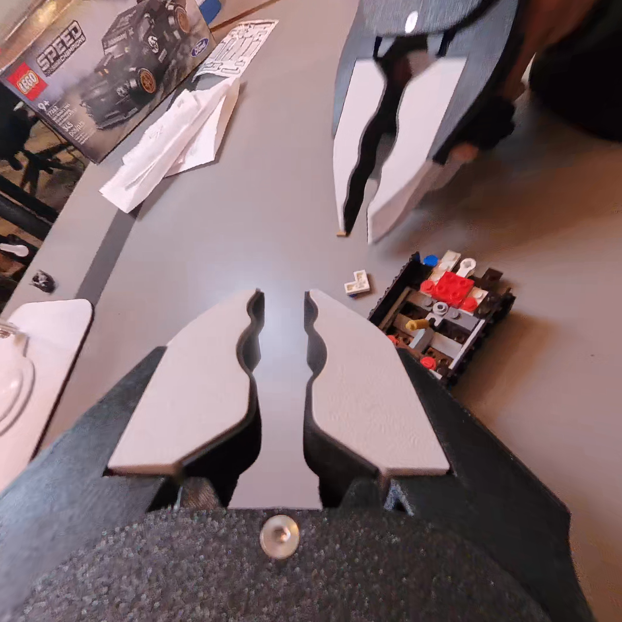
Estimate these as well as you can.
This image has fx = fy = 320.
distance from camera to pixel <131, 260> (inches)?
13.6 inches, roughly.
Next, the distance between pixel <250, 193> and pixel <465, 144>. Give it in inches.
Just about 8.0 inches.
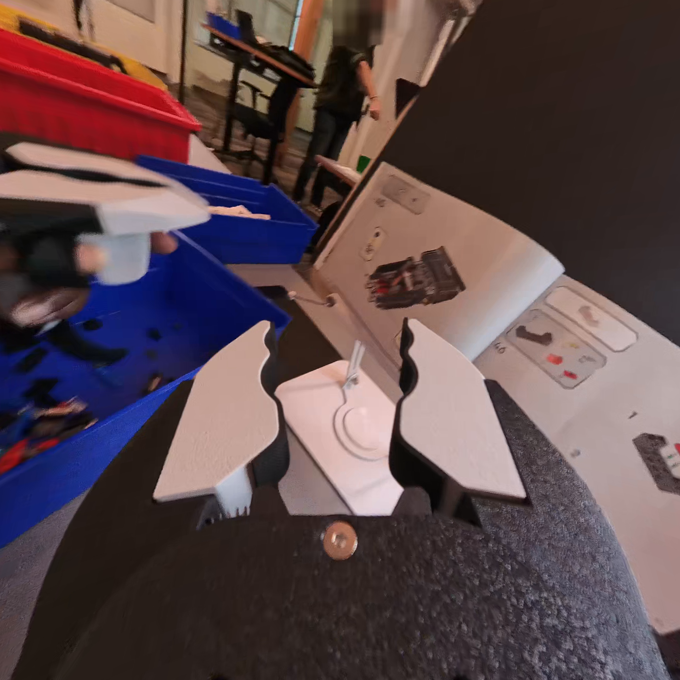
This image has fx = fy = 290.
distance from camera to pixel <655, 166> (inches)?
6.9 inches, roughly.
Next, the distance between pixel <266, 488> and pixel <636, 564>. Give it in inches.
Just about 9.3 inches.
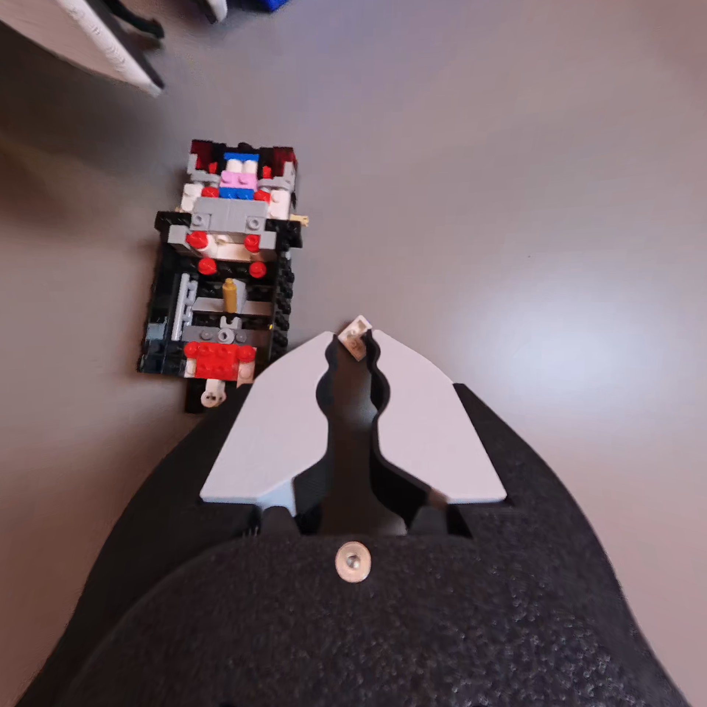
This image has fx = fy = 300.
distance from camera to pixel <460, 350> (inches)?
5.9 inches, roughly.
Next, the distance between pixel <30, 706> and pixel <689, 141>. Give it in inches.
Just about 11.9 inches.
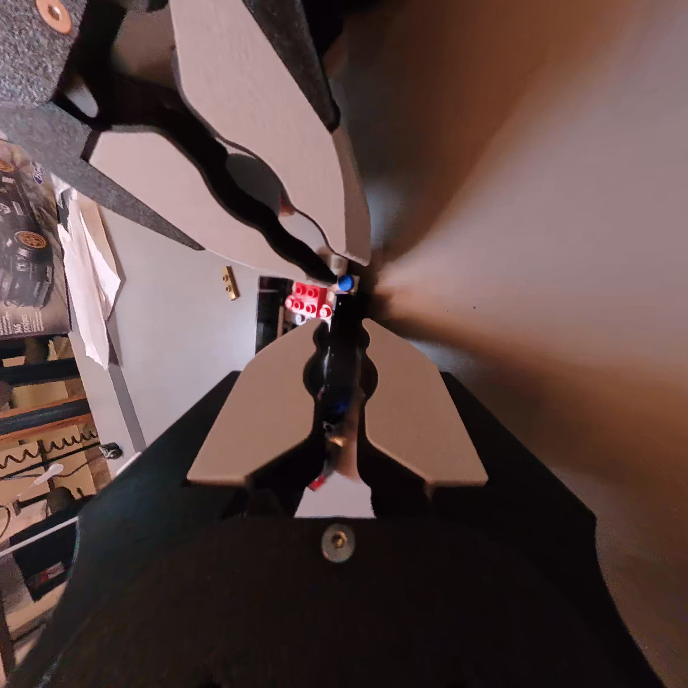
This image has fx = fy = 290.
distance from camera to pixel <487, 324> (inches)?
4.6 inches, roughly.
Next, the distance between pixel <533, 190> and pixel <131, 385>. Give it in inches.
Just about 17.0 inches.
